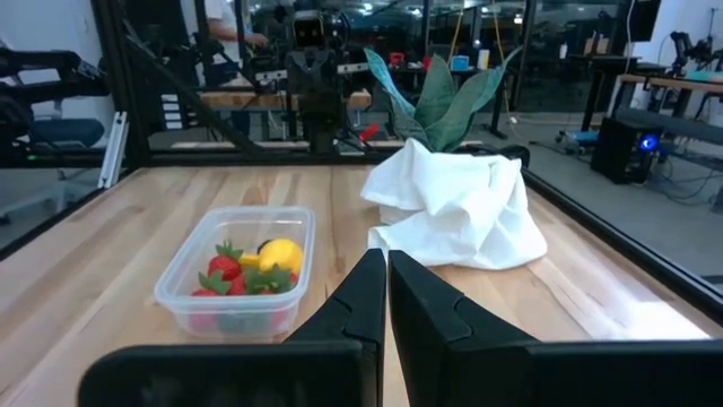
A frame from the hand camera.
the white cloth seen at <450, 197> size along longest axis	21.3 cm.
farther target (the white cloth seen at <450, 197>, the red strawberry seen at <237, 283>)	The white cloth.
